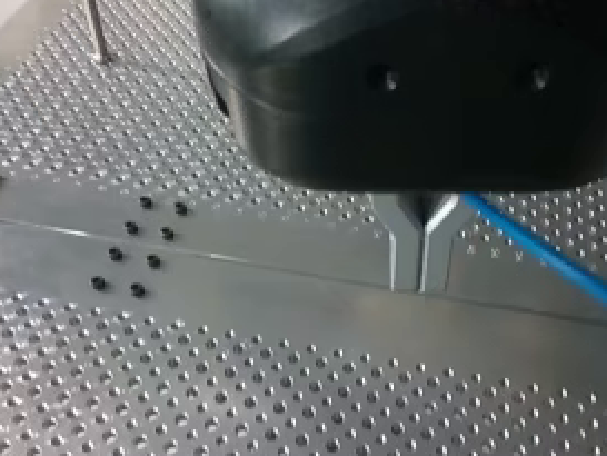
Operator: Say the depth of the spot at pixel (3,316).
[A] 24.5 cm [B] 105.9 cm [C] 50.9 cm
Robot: [C] 50.9 cm
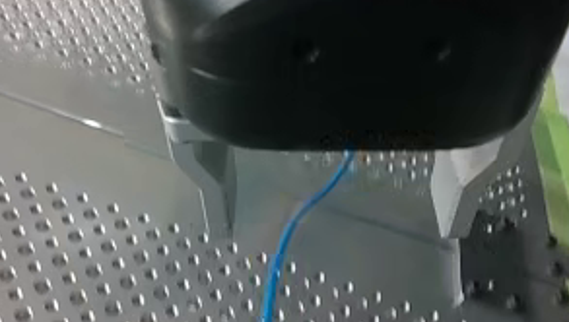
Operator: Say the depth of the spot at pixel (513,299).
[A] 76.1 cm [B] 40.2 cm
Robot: [B] 40.2 cm
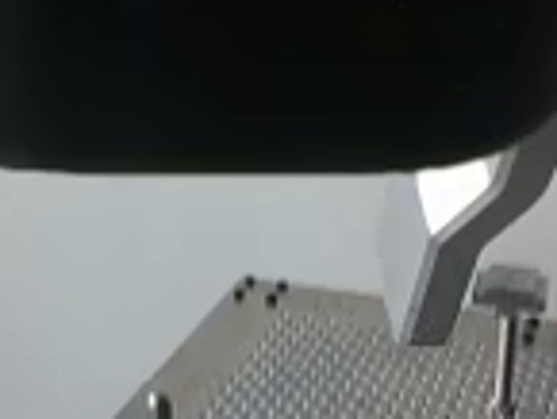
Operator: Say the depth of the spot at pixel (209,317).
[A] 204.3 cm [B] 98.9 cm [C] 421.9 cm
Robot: [B] 98.9 cm
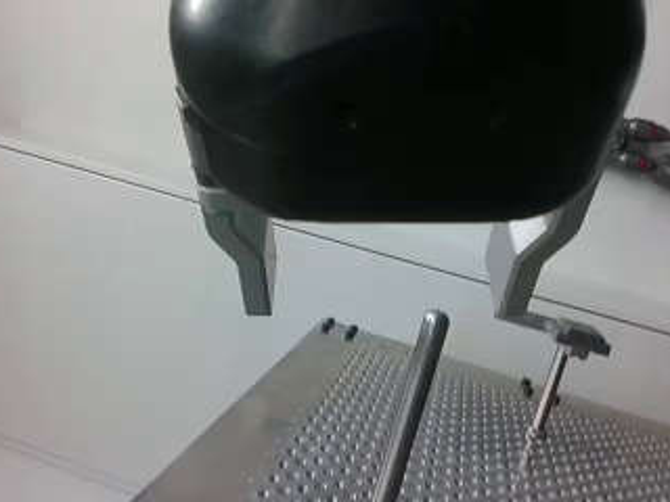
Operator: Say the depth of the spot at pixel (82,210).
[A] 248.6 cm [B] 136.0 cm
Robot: [B] 136.0 cm
